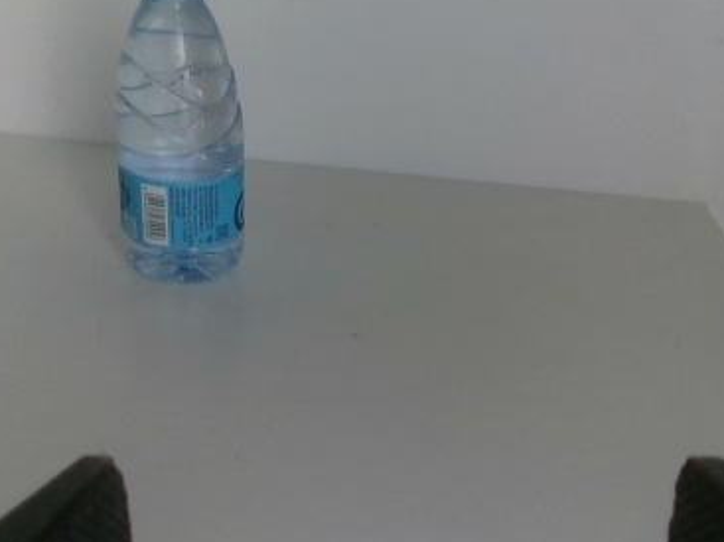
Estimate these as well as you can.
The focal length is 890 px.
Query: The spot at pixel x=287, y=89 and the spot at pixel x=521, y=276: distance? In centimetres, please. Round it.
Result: 22
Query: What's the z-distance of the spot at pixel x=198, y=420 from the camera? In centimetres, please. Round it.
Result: 39
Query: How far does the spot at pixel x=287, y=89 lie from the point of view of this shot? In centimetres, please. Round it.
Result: 63
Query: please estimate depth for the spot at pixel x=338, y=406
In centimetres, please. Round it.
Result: 41
